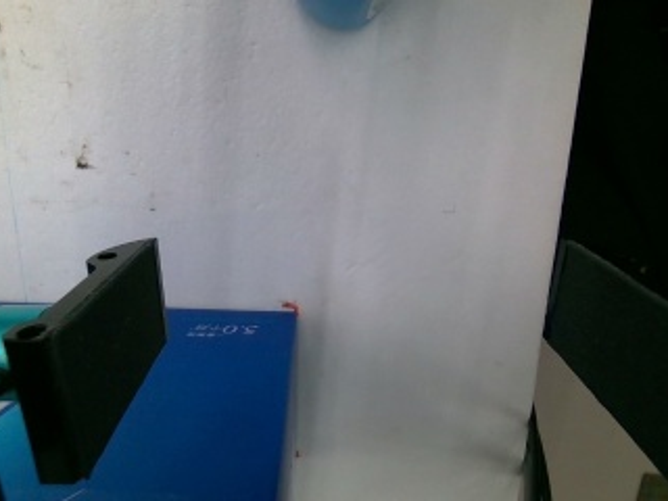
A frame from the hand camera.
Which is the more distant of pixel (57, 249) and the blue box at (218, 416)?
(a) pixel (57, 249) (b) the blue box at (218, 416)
(a)
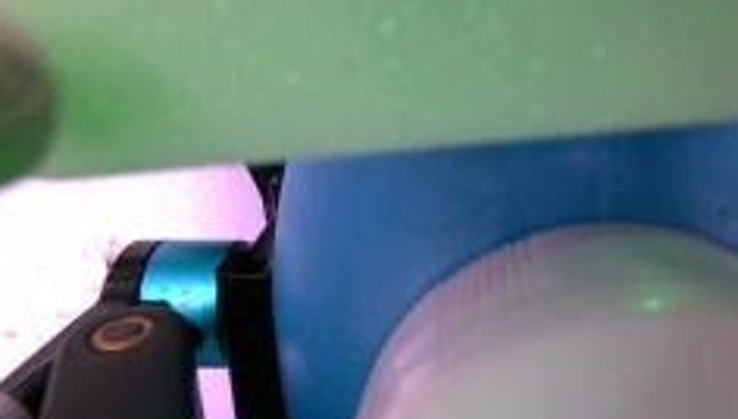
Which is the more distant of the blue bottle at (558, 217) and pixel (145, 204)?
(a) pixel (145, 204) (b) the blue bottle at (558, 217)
(a)
